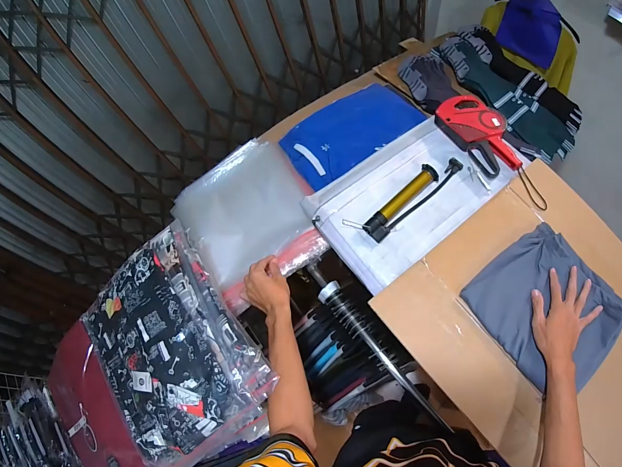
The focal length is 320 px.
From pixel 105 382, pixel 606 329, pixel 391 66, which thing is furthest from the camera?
pixel 391 66

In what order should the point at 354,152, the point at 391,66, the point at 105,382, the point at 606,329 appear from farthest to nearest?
the point at 391,66
the point at 354,152
the point at 105,382
the point at 606,329

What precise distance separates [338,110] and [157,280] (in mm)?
658

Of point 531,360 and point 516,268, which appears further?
point 516,268

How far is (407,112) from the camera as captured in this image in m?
0.833

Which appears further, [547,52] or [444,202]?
[547,52]

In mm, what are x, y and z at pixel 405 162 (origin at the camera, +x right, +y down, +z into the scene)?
(200, -158, 670)

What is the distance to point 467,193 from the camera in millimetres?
610

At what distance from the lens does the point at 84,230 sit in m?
1.508

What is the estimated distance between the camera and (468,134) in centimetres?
61.5

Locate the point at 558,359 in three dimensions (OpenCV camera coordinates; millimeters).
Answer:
(392, 199, 378)

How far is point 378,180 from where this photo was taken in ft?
2.196

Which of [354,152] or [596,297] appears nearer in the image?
[596,297]

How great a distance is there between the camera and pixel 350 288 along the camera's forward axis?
77.6 centimetres

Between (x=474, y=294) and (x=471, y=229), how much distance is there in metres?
0.133

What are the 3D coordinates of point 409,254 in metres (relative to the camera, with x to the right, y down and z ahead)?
(0.185, 0.039, 0.588)

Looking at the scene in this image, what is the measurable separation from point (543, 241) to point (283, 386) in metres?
0.541

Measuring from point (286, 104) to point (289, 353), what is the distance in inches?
59.66

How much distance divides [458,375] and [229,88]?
1.488 m

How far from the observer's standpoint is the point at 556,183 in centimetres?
54.2

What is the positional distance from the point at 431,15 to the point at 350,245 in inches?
66.74

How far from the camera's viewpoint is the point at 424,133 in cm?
68.9

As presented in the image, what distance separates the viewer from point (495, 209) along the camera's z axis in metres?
0.572
